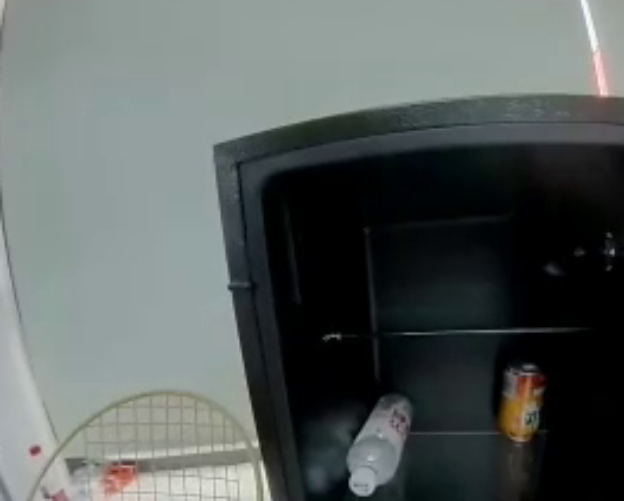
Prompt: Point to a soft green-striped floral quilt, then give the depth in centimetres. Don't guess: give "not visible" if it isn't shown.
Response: not visible

Prompt: I need the depth offset of the spot at pixel [79, 252] relative to the spot at pixel [383, 357], please.
Response: 35.8 cm

Prompt: In this picture, how far from the camera is the spot at pixel [167, 100]?
Response: 89.8 cm

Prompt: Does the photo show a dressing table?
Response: no

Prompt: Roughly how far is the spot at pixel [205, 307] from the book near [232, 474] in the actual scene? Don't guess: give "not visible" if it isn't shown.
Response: not visible

Prompt: Locate an orange can and estimate the distance from the camera (centimetres). Don't guess: give "not visible" if it isn't shown.
Response: [525, 402], 42.7 cm

